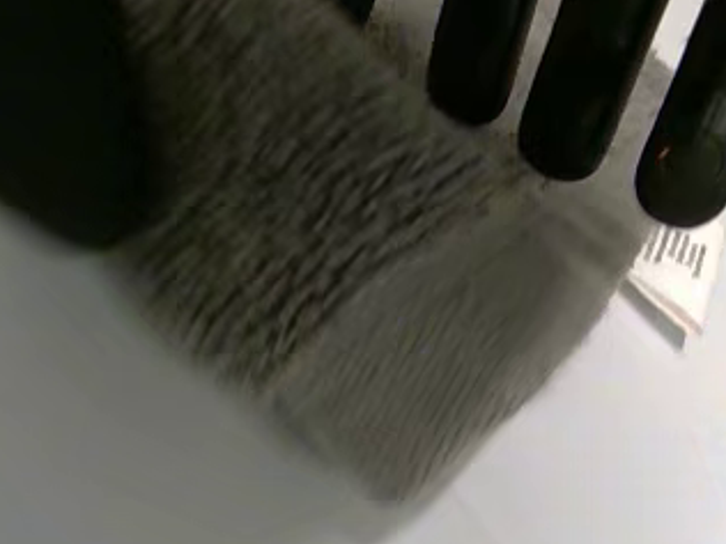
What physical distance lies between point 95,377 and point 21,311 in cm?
1.2

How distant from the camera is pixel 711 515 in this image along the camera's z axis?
0.166 metres

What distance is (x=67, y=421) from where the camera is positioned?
4.08 inches

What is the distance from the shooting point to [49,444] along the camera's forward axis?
3.98 inches

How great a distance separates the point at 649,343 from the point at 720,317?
38mm

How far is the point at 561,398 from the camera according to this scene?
158mm

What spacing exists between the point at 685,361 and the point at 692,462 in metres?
0.026

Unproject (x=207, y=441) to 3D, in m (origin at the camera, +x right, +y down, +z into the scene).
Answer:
(-0.019, 0.021, 0.113)

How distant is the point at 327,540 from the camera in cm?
11.5

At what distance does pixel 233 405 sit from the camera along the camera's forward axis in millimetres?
118

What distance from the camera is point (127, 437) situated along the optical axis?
107 millimetres

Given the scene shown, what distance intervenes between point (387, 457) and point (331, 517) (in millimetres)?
14

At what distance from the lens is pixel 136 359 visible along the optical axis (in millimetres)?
113

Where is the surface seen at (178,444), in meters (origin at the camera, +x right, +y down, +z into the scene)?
(-0.022, 0.021, 0.110)

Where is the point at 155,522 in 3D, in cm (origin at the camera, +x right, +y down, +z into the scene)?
(-2.3, 2.8, 10.3)

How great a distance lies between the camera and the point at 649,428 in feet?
0.556

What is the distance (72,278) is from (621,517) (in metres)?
0.096
